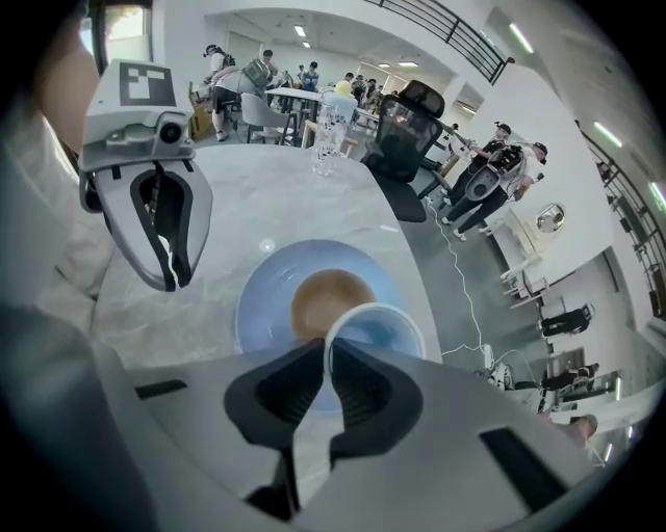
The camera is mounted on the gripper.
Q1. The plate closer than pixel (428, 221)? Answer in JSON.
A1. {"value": true}

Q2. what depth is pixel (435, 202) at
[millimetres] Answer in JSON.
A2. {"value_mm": 2224}

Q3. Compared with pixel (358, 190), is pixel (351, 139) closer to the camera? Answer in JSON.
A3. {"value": false}

